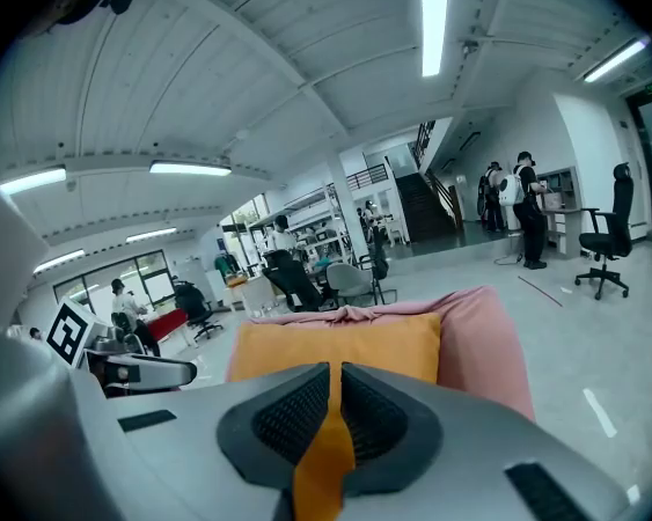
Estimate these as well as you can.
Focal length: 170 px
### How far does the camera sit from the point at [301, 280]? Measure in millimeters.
1758 millimeters.

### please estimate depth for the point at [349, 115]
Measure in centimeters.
237.8 centimeters.

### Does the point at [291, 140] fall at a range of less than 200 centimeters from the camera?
No.

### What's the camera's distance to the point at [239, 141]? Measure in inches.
88.7 inches.

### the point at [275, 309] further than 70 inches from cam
Yes.

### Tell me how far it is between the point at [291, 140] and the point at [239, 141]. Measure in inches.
34.3 inches.

